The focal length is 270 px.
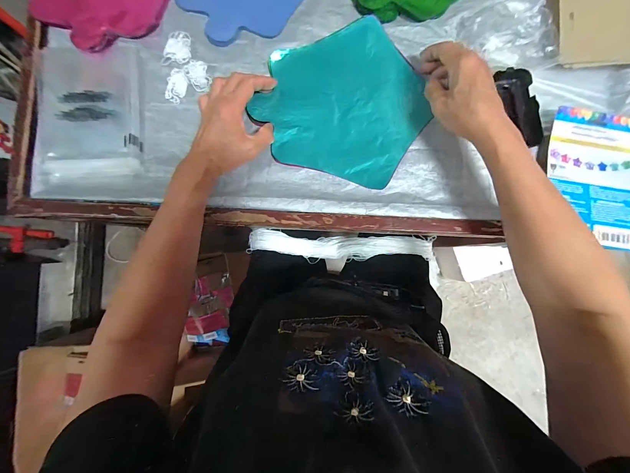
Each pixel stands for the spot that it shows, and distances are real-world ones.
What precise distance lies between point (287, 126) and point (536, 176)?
1.017 ft

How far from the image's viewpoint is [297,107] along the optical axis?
0.396 metres

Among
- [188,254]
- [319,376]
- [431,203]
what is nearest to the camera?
[319,376]

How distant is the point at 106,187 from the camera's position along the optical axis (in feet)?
1.280

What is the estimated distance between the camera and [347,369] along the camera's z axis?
23.9cm

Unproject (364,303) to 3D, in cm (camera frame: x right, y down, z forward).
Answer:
(7.3, 9.9, 39.9)

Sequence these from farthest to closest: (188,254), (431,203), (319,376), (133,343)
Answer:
1. (431,203)
2. (188,254)
3. (133,343)
4. (319,376)

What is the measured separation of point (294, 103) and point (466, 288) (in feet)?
3.284

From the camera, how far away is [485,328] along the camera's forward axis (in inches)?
41.00

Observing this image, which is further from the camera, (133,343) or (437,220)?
(437,220)

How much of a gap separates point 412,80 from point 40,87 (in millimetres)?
536

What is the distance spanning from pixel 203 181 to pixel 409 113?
29.7 centimetres

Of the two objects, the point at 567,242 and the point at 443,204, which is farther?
the point at 443,204

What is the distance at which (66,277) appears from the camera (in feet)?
3.067

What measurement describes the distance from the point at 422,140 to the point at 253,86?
0.799 ft

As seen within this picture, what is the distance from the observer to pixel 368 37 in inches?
15.39

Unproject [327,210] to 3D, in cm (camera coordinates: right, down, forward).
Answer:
(1.7, -3.5, 36.9)

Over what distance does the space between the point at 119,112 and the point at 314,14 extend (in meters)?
0.322

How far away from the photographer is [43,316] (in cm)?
85.6

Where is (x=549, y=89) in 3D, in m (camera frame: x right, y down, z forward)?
(0.328, -0.205, 0.377)

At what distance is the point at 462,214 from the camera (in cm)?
37.3

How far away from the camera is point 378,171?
38.7cm
